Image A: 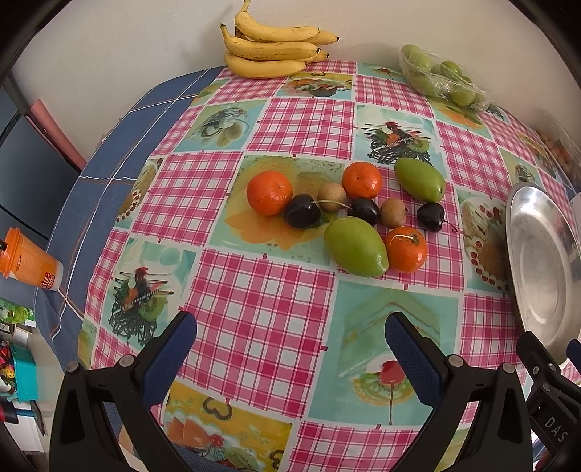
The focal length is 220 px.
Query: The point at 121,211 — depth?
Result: 24.6 cm
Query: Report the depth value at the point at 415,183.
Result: 17.3 cm
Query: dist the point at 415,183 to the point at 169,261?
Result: 25.0 cm
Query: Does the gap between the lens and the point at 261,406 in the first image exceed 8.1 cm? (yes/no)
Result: yes
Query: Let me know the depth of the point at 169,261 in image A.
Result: 20.3 cm
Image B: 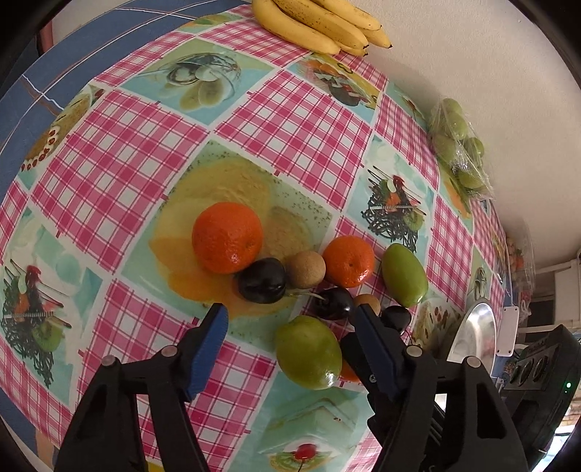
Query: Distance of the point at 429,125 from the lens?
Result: 27.5 cm
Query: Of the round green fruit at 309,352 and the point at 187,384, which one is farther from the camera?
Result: the round green fruit at 309,352
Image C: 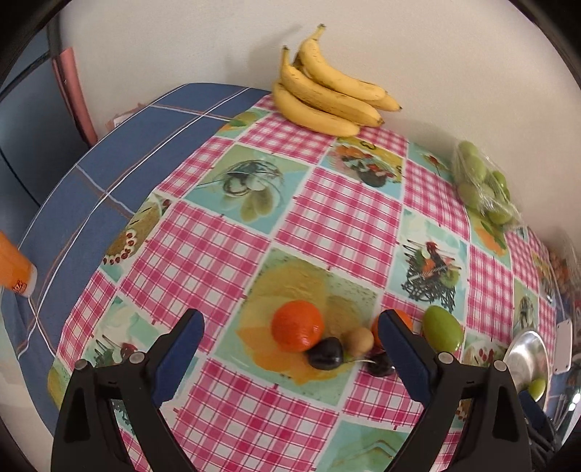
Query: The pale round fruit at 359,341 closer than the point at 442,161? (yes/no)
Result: yes
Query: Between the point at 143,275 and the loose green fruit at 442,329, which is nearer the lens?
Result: the loose green fruit at 442,329
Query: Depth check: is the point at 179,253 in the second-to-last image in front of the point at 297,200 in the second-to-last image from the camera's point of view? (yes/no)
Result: yes
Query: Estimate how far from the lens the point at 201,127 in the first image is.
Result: 28.4 cm
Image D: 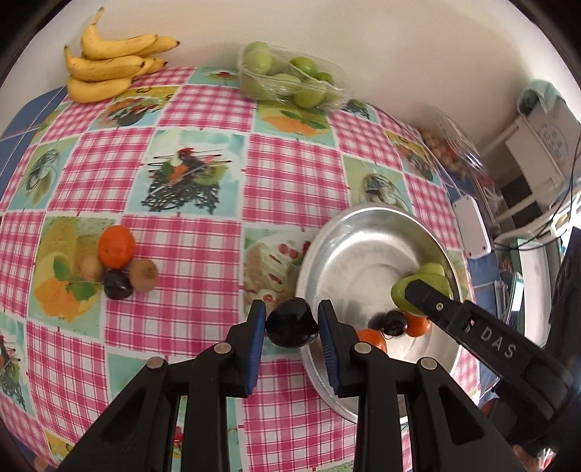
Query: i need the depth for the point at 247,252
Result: 20.0 cm
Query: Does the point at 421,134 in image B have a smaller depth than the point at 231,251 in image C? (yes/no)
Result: no
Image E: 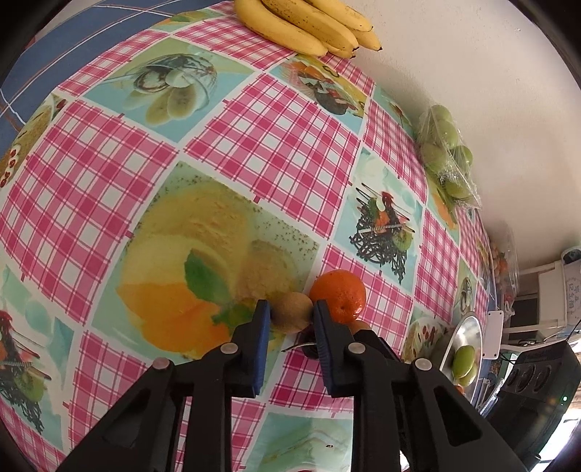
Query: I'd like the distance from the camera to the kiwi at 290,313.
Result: 12.2 cm
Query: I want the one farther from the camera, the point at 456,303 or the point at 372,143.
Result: the point at 456,303
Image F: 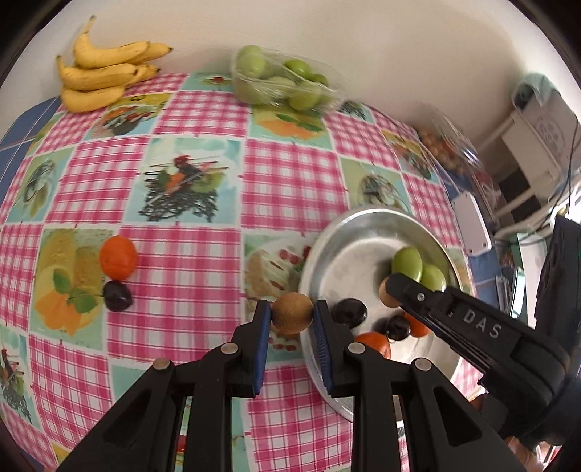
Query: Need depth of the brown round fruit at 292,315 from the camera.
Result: 12.0 cm
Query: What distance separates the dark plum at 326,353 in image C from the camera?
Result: 15.5 cm
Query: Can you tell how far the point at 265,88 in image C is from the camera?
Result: 40.0 cm
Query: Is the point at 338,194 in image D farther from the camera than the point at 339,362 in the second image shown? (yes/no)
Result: yes
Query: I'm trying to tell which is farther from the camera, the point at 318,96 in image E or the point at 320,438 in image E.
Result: the point at 318,96 in image E
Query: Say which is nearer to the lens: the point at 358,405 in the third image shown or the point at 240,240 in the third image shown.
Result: the point at 358,405 in the third image shown
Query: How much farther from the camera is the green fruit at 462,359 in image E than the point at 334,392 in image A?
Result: 8.2 cm
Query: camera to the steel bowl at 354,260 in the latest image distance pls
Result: 22.9 cm
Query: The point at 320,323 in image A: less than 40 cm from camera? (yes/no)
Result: yes
